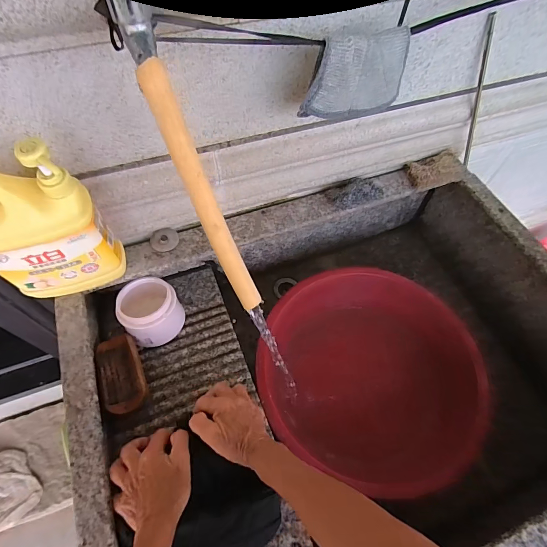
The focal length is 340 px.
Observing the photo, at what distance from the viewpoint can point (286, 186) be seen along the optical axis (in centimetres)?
60.1

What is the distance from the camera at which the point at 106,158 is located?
450 millimetres

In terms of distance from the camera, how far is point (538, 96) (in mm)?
640

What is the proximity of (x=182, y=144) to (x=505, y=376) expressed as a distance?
0.795 m

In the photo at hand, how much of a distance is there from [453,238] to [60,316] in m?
0.753

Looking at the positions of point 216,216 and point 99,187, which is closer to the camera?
point 216,216

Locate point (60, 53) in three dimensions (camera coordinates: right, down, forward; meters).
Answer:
(-0.210, -0.216, 0.337)

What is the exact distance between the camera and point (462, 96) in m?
0.578

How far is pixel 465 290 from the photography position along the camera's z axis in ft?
2.511

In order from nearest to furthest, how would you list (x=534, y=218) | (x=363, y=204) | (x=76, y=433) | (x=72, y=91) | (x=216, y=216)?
1. (x=216, y=216)
2. (x=72, y=91)
3. (x=76, y=433)
4. (x=363, y=204)
5. (x=534, y=218)

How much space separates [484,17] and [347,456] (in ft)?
2.312

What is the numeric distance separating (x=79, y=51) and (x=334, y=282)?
511 millimetres

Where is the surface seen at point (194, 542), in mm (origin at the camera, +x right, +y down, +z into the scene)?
(-82, 280, 357)

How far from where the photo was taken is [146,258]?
57.4cm

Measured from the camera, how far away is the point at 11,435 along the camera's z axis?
3.237ft

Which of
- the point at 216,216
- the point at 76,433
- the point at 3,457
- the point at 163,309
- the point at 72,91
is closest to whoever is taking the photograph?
the point at 216,216

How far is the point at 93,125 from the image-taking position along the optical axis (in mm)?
406

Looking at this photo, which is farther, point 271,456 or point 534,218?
point 534,218

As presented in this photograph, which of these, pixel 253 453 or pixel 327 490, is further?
pixel 253 453

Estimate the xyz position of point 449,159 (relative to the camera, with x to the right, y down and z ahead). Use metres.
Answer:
(0.338, -0.219, 0.661)

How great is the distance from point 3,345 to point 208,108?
3.592ft

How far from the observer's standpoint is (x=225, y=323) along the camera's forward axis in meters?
0.608

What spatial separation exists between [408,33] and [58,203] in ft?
1.426
